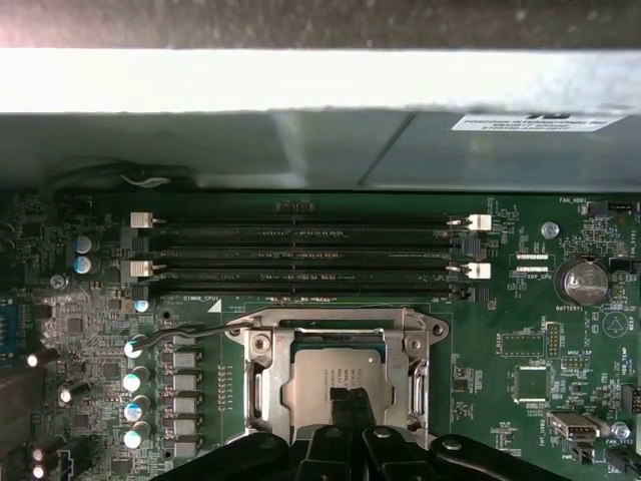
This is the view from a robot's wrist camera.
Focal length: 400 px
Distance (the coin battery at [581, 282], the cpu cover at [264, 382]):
15.1cm.
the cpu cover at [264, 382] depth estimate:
17.7cm.
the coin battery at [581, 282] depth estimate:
17.9cm.
